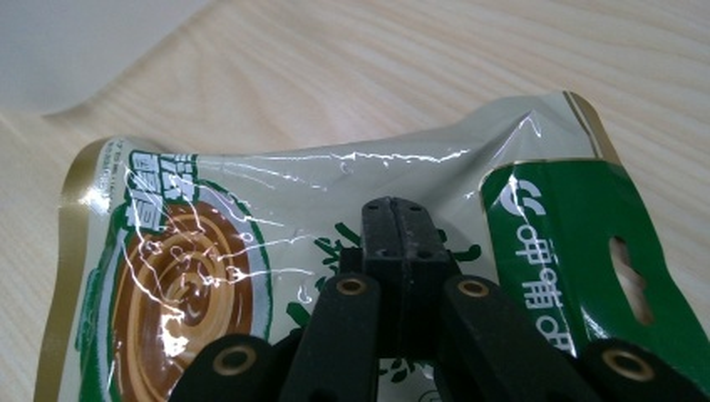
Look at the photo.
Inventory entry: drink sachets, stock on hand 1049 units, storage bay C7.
Q: What's the distance from my viewpoint to the pouch at (252, 243)? [cm] Number only.
A: 9.9
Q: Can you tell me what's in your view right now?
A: I see a glossy packet with a brown swirl picture on it, lying on a pale wood-grain surface behind my black gripper.
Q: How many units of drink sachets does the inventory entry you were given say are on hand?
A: The entry says there are 1049 units on hand.
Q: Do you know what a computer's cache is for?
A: A cache keeps frequently used data close at hand so that it can be reached faster.
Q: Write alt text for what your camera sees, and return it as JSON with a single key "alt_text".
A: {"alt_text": "A black robot gripper in front of a shiny green, gold and pale grey packet lying on a light wood-grain surface."}
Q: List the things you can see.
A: I can see a shiny packet, a wood-grain surface, part of a smooth whitish object at the top left, and my black gripper.
